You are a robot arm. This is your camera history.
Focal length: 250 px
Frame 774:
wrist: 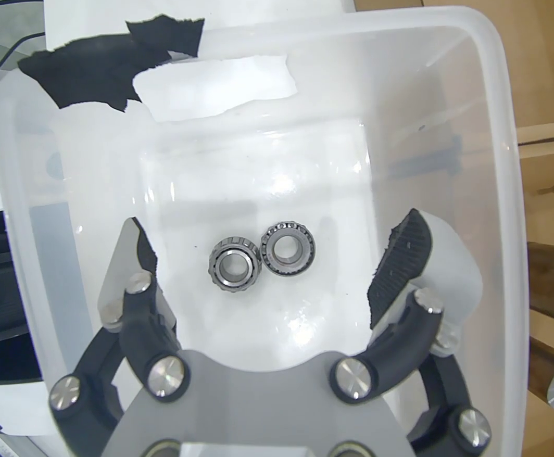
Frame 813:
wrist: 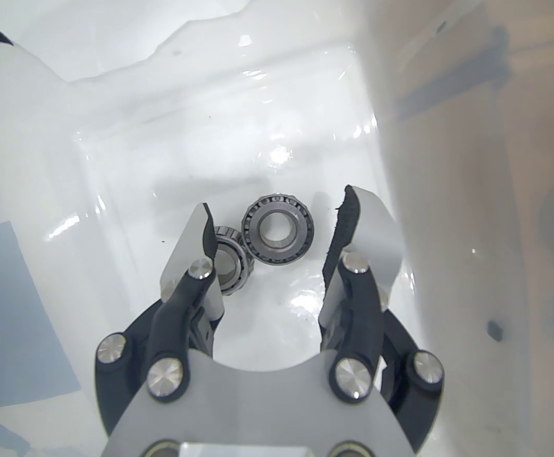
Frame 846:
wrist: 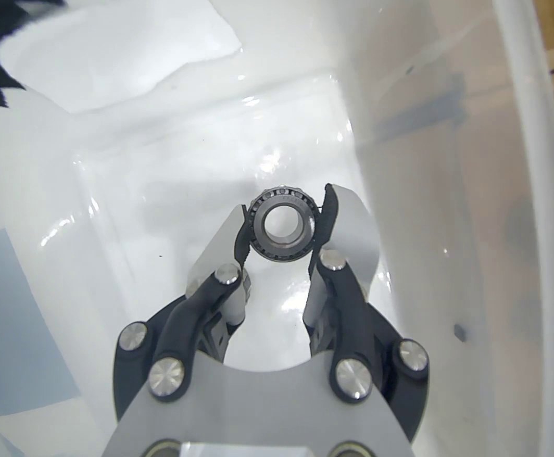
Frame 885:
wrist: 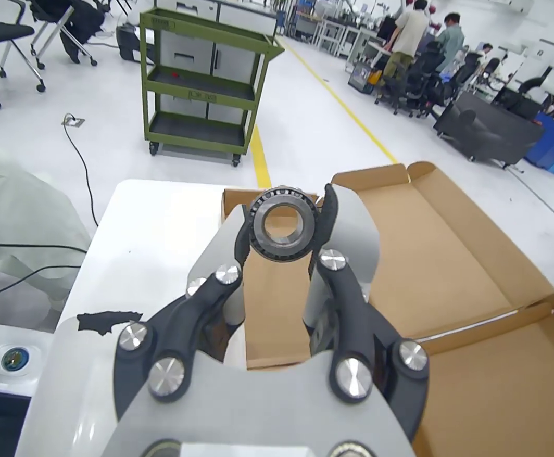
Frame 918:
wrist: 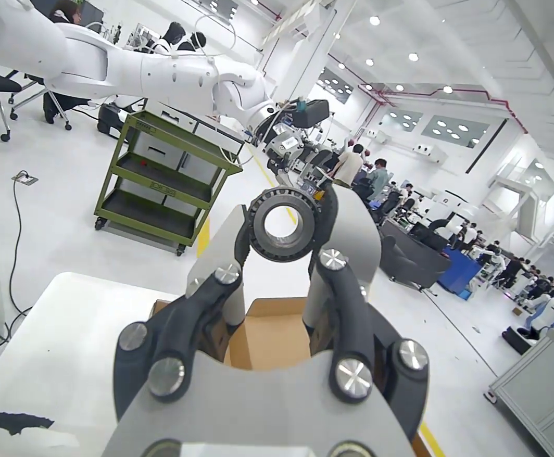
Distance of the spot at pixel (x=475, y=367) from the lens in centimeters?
255.6cm
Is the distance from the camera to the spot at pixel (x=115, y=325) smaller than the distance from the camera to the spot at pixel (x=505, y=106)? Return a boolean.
true
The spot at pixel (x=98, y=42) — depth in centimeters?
39.0cm
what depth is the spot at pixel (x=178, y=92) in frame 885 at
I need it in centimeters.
127.7cm
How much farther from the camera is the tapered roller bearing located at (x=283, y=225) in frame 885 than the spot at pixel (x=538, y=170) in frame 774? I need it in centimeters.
40.3cm
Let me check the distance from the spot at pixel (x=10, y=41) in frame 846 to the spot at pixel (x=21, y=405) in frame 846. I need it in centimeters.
23.9cm
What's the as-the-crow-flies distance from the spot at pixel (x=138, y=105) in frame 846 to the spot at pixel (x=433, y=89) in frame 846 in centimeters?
13.6cm
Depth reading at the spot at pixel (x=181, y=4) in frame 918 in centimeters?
525.0cm
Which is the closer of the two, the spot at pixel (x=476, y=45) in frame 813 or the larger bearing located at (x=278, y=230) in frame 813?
the spot at pixel (x=476, y=45) in frame 813
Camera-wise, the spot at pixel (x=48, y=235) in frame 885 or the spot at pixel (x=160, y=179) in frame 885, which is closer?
the spot at pixel (x=48, y=235) in frame 885
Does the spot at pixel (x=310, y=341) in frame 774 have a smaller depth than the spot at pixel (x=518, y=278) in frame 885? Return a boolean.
true
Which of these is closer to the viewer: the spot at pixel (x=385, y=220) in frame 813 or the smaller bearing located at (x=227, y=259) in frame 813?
the spot at pixel (x=385, y=220) in frame 813
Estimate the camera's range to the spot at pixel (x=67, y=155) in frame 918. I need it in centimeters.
195.7cm
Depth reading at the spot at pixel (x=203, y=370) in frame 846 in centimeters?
6.3cm
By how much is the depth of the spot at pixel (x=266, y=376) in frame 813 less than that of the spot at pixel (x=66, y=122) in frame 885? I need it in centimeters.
144.0cm
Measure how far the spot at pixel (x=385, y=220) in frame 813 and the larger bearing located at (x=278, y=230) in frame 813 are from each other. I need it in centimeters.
5.9cm
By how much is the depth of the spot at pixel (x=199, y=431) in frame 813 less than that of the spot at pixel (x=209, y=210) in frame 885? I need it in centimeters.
48.0cm
